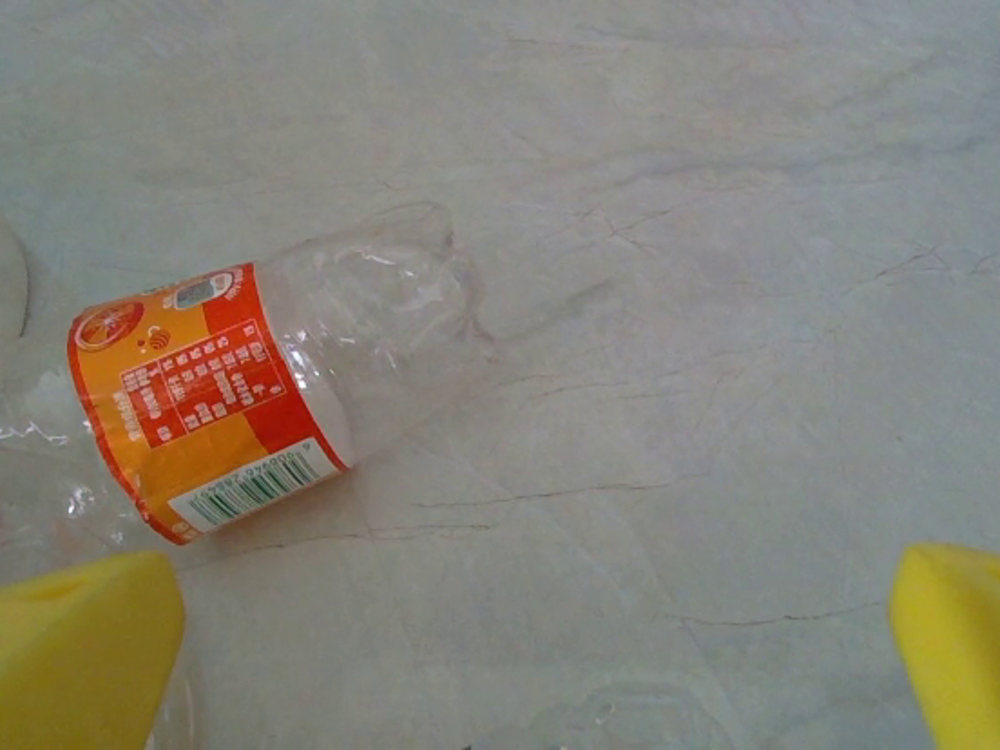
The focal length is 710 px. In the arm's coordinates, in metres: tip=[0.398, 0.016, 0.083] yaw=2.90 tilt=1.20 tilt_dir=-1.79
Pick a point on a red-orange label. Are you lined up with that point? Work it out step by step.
Red-orange label: at (207, 432)
Where the gripper would land, going straight down: (555, 721)
Gap right in the picture ≈ -0.069 m
Gap up in the picture ≈ 0.045 m
Picture right, in the arm's axes = (cos(yaw), sin(yaw)) = (cos(2.90), sin(2.90)) = (-0.971, 0.239)
Picture up, in the arm's axes = (-sin(yaw), cos(yaw)) = (-0.239, -0.971)
Move = gap right × picture right + gap up × picture up = -0.069 × (-0.971, 0.239) + 0.045 × (-0.239, -0.971) = (0.056, -0.060) m
Target = tip + move = (0.398, 0.016) + (0.056, -0.060) = (0.454, -0.044) m
Distance to move = √(0.056² + (-0.060)²) = 0.082 m
Lined up (within 0.02 m)? 0.082 ≥ 0.02, so no
